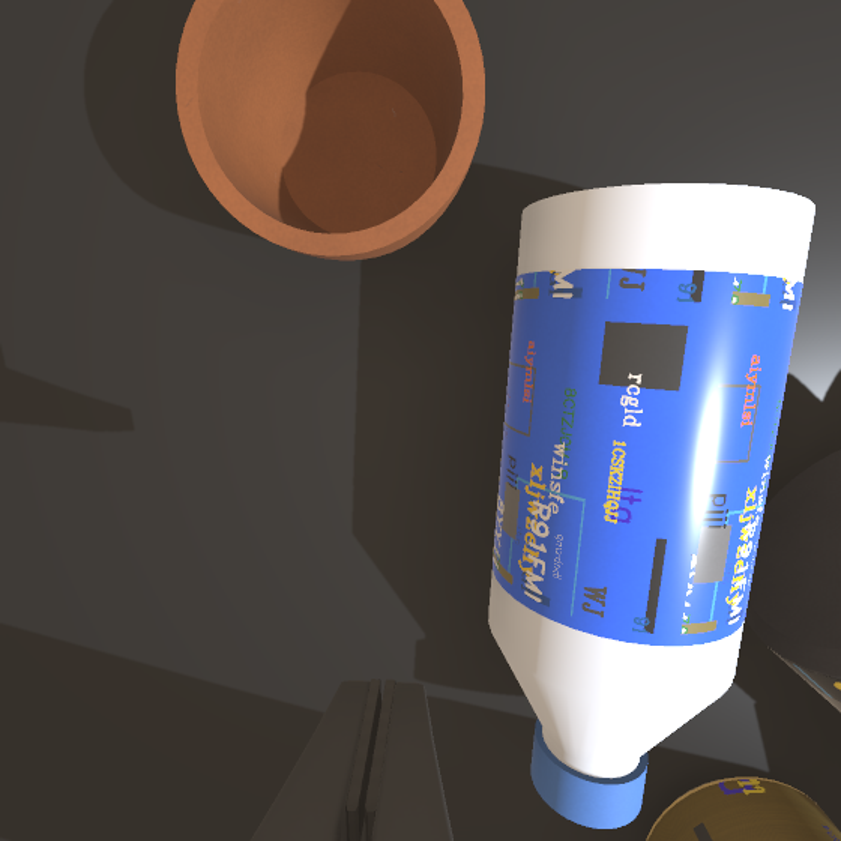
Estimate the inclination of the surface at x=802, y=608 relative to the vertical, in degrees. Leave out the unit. 0
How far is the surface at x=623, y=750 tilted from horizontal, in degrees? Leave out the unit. 31
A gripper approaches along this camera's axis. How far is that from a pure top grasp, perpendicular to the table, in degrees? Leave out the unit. 10
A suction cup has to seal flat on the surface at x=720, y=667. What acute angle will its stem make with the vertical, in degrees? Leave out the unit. 34
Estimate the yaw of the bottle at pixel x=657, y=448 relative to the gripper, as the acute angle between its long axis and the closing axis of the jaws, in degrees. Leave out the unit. 87
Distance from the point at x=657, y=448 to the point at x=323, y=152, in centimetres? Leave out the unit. 11.8
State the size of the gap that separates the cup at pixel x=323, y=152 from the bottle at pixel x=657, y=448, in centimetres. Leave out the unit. 1.5
